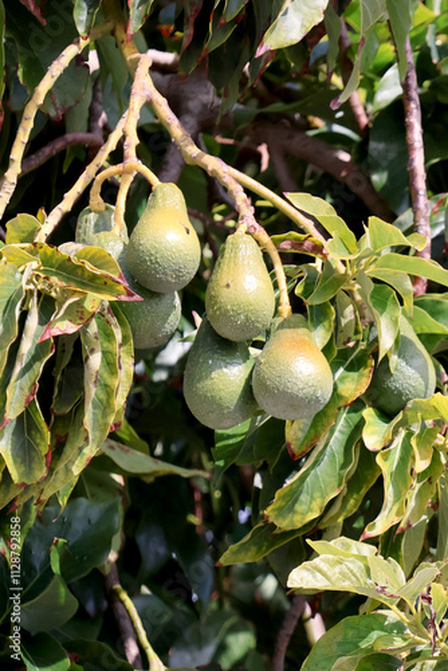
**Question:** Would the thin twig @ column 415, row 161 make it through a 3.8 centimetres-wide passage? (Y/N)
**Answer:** Y.

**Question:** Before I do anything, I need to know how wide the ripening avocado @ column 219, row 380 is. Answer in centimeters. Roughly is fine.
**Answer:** 6 centimetres.

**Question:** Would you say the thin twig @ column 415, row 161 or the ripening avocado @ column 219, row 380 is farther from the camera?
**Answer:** The thin twig.

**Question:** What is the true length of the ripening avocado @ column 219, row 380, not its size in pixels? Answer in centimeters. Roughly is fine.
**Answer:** 10 centimetres.

